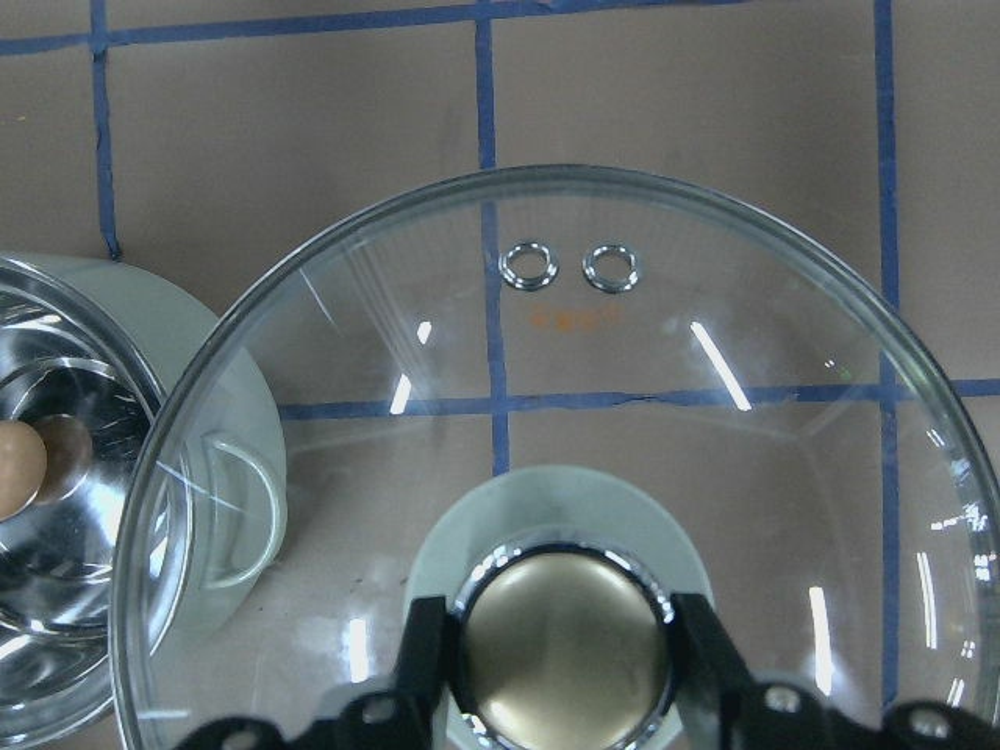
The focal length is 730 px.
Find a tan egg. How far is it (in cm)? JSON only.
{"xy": [22, 446], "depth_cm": 39.8}
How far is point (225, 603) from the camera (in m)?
0.396
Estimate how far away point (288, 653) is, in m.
0.399
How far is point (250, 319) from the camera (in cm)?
21.8
